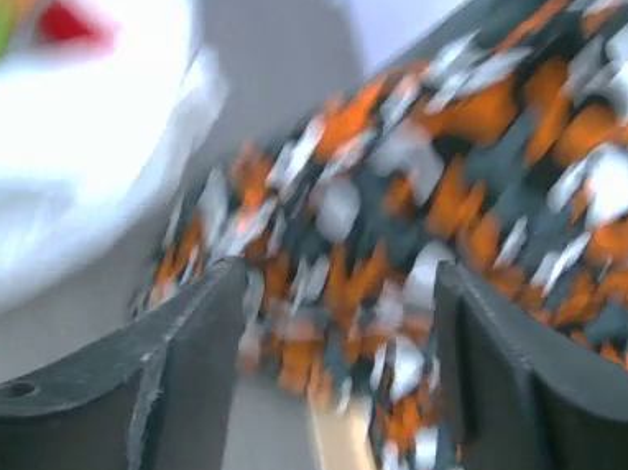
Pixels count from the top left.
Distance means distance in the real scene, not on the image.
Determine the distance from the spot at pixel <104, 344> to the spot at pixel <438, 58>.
31.3 centimeters or so.
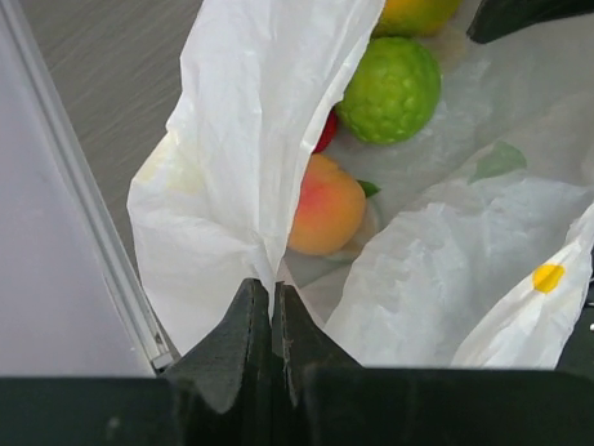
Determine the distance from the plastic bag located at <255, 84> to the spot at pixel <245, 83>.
0.4 centimeters or so.
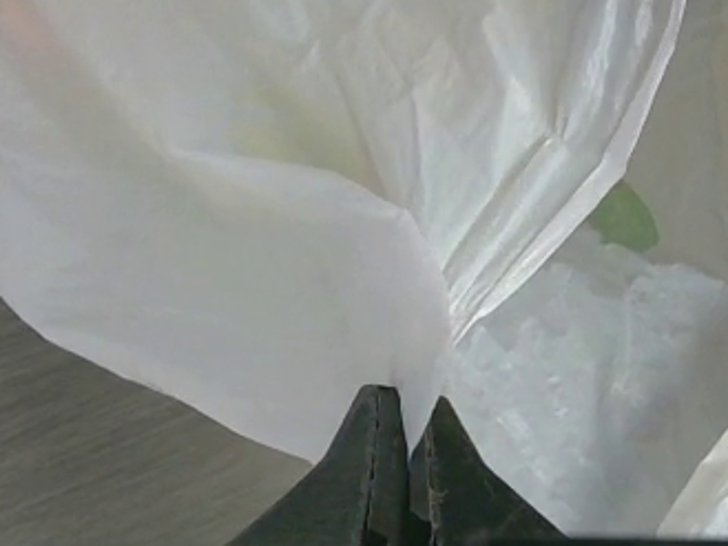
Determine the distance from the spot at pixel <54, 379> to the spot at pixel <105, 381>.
2.1 centimeters or so.
